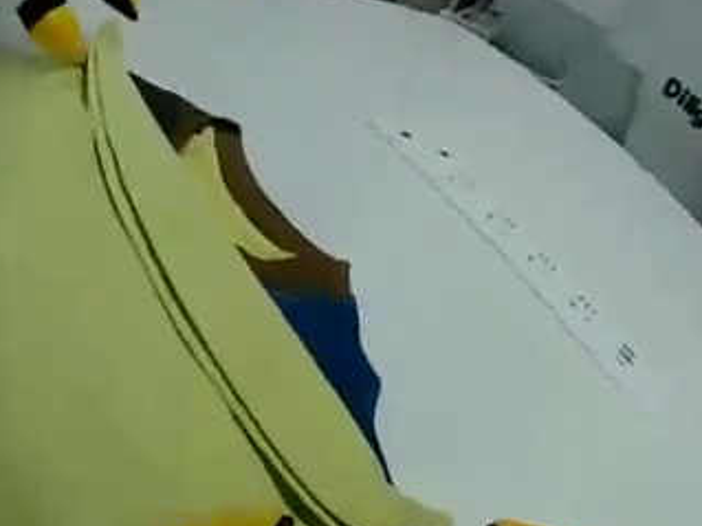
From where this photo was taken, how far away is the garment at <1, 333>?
5.1 inches
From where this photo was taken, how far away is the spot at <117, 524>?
4.1 inches
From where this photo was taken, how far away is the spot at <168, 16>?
15.6 inches
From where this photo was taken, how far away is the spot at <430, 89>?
18.7 inches
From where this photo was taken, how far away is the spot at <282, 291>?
7.5 inches
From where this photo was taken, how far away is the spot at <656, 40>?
70.1 inches
